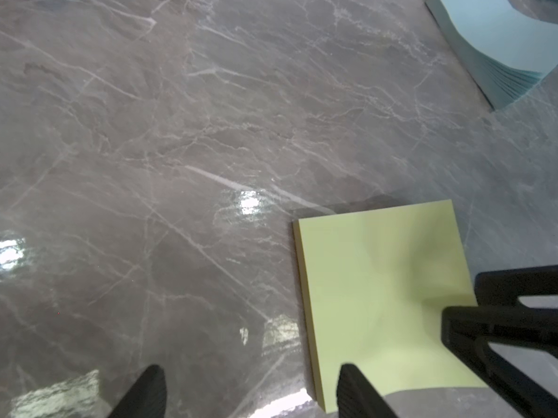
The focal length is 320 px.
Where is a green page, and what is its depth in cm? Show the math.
Position in the image: (381, 262)
Edge pixels: (305, 317), (473, 295)
Size in pixels = sqrt((473 - 305)**2 + (317 - 295)**2) = 169 px
Actual size ~ 7.9 cm
Depth = focal length * actual size / size in pixels = 320 * 7.9 / 169 = 15.0 cm
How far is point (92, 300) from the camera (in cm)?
12.4
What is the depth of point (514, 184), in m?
0.19
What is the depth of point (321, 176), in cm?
15.7
